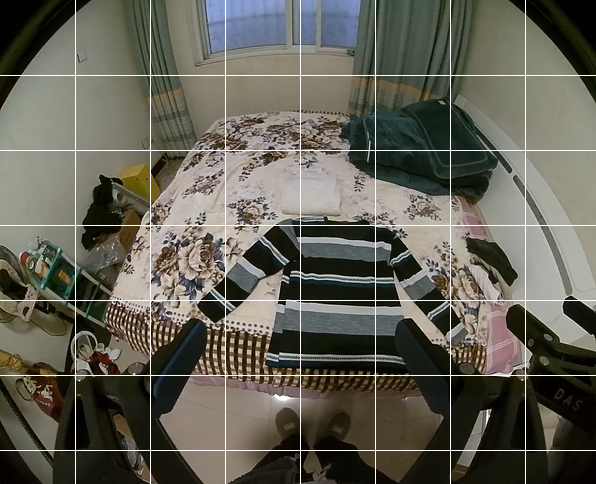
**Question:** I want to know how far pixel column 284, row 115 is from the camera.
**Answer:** 141.9 cm

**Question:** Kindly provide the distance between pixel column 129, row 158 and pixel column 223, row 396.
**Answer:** 211.4 cm

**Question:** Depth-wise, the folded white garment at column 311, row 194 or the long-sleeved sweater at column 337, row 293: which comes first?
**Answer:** the long-sleeved sweater

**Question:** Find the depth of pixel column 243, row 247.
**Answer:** 85.0 cm

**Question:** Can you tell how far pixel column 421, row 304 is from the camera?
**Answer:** 68.3 cm

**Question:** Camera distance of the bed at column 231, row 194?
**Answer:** 99.8 cm

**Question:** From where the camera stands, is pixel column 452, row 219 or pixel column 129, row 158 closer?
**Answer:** pixel column 452, row 219

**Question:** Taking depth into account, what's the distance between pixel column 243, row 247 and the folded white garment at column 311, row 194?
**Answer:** 35.7 cm

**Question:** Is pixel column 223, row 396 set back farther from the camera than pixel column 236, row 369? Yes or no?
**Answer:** yes

